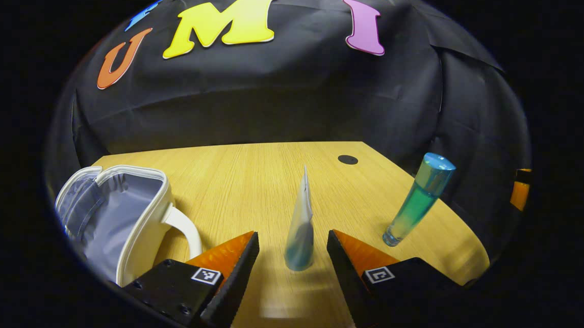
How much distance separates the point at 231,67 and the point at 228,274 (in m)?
0.455

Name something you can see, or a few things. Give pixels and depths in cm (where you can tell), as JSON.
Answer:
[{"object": "table", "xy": [247, 179], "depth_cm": 30.5}, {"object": "small squeeze tube", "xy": [300, 235]}, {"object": "taller blue-green bottle", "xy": [417, 199], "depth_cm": 12.2}]

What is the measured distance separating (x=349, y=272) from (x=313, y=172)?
268mm

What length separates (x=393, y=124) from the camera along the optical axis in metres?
0.482

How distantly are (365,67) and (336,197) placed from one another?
44.0 cm

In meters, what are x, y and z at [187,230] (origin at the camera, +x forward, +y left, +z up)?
(0.135, 0.113, -0.081)

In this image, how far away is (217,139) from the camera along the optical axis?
1.425ft

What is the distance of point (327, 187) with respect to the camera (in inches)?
11.46

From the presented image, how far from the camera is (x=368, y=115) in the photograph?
18.66 inches

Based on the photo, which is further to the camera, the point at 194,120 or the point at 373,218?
the point at 194,120

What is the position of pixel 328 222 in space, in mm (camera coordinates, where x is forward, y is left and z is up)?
(214, -52, -95)

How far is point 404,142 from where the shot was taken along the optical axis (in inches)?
20.39

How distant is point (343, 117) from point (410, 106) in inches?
10.78

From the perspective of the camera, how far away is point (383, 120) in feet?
1.572

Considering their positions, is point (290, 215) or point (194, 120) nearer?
point (290, 215)

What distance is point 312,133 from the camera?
0.482m

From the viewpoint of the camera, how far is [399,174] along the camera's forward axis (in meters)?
0.344

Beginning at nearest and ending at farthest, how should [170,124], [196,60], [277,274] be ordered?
1. [277,274]
2. [196,60]
3. [170,124]
